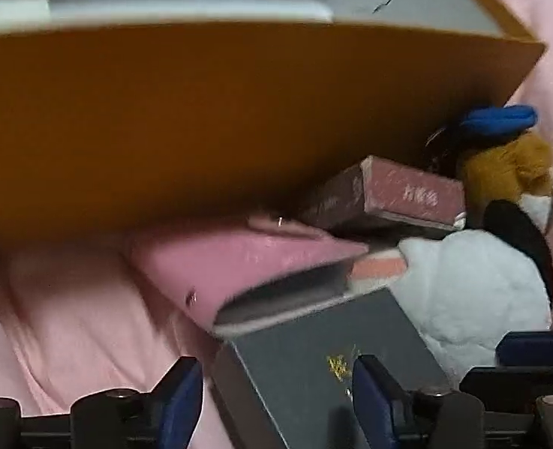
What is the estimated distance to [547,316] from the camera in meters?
0.228

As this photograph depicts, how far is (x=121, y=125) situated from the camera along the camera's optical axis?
202 mm

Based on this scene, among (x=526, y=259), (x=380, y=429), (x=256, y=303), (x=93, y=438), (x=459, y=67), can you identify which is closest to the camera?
(x=93, y=438)

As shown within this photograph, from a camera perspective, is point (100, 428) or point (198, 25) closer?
point (100, 428)

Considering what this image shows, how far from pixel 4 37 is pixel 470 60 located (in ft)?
0.679

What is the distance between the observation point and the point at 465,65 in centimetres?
25.7

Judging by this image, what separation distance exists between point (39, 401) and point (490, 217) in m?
0.210

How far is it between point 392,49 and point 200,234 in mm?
116

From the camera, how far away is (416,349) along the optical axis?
203 mm

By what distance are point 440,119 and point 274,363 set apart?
174 mm

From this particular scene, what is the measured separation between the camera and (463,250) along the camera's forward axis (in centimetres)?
23.3

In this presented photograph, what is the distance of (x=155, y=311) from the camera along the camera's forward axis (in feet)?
0.787

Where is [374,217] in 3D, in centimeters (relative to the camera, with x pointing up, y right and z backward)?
(0.3, 4.1, -23.6)

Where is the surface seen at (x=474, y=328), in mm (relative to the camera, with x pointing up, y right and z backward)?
(-43, 82, -218)

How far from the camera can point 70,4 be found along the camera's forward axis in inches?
13.65

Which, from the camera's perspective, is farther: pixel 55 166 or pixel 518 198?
pixel 518 198

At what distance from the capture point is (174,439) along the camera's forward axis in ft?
0.330

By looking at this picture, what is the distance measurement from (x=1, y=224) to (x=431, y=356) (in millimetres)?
182

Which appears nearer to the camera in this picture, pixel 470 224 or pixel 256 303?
pixel 256 303

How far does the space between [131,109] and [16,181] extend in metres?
0.054

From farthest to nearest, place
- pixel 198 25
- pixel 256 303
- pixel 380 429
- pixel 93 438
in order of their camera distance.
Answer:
pixel 256 303 > pixel 198 25 > pixel 380 429 > pixel 93 438

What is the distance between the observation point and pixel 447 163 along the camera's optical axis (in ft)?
0.999

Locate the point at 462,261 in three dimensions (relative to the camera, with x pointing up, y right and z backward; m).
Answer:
(-0.016, 0.079, -0.229)
